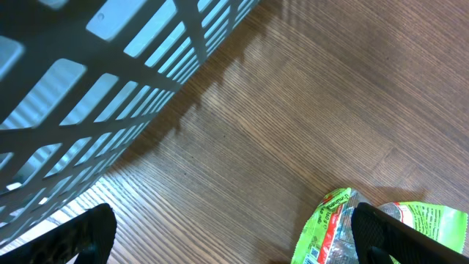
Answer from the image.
To center the gripper on the pale green packet at (325,246), go left or right?
Answer: Right.
How far forward is the pale green packet at (325,246), measured from the fingertips along where the gripper points?
Answer: 10.3 centimeters.
